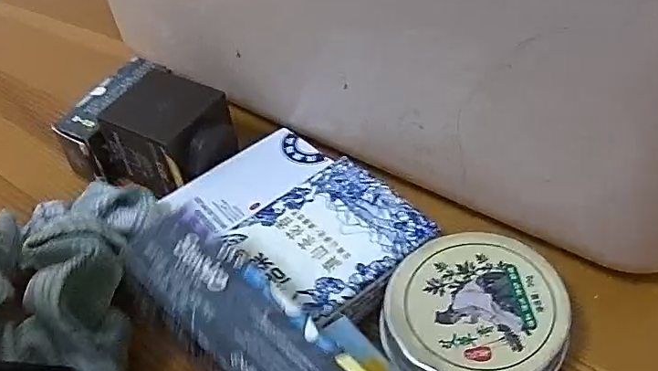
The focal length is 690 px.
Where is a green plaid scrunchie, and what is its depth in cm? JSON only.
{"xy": [36, 287], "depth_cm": 17.7}
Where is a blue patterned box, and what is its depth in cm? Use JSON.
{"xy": [320, 227], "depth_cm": 20.7}
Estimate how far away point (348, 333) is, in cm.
15.5
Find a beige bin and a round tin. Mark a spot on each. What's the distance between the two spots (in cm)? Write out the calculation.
Beige bin: pixel (465, 26), depth ≈ 16.4 cm
Round tin: pixel (475, 319), depth ≈ 18.7 cm
Difference across the image ≈ 7.5 cm
Depth difference = 18.7 − 16.4 = 2.3 cm
Straight-line distance = √(difference across the image² + depth difference²) = √(7.5² + 2.3²) = 7.8 cm
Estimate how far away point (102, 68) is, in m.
0.310
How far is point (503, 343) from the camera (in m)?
0.181
